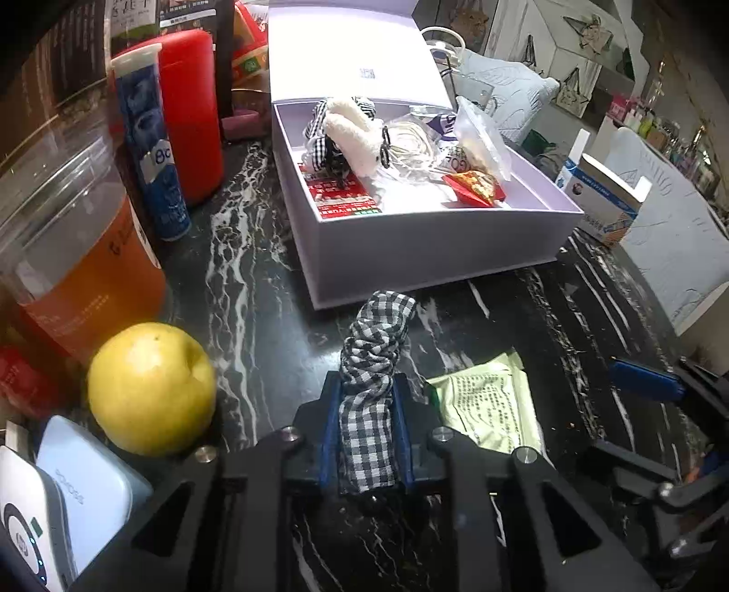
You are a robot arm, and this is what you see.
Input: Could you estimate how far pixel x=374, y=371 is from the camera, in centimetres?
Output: Its depth is about 10.8 centimetres.
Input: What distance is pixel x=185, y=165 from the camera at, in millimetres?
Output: Roughly 163 millimetres from the viewpoint.
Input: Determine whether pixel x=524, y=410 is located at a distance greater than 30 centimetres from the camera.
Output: No
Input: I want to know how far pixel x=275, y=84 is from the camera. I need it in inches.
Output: It's roughly 8.4 inches from the lens.
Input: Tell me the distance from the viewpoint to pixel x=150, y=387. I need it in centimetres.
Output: 7.1 centimetres, roughly.
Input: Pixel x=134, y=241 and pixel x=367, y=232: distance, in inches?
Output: I get 4.4 inches.
